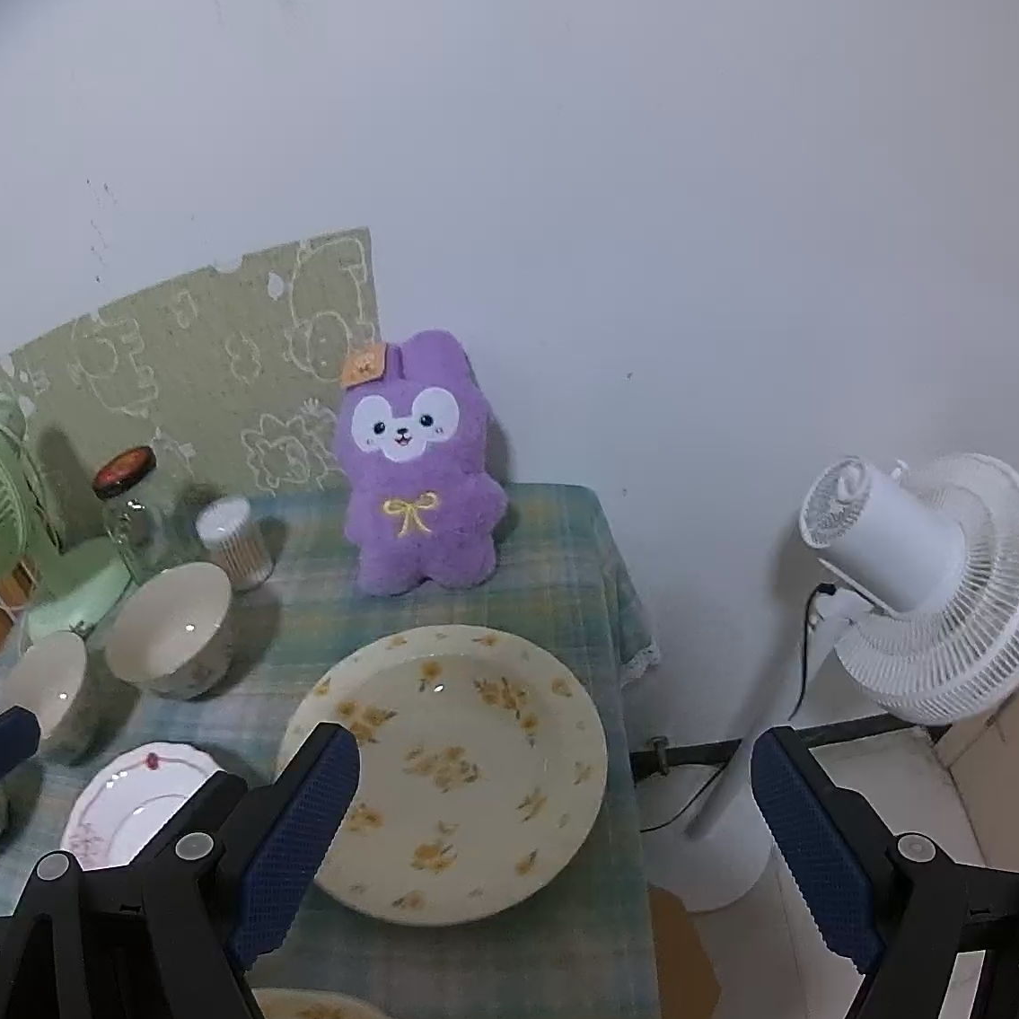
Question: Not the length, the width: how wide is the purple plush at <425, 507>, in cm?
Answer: 11.7cm.

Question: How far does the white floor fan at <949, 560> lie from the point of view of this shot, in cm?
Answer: 41.1cm.

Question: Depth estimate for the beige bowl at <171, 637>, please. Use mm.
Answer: 381mm.

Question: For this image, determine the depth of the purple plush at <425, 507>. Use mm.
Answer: 421mm.

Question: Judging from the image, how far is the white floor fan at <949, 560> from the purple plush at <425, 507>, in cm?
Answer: 46.1cm.

